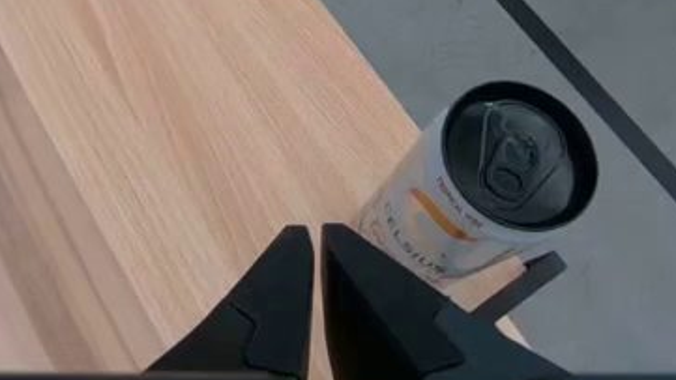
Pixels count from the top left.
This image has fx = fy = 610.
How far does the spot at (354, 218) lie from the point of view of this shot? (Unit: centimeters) About 36.0 cm
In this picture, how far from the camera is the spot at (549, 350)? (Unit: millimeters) About 1420 mm
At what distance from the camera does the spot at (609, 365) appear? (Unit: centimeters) About 144.0 cm
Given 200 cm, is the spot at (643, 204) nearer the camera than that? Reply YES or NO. YES
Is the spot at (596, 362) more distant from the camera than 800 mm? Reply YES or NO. YES
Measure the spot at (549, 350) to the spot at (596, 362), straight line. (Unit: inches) About 4.3 in
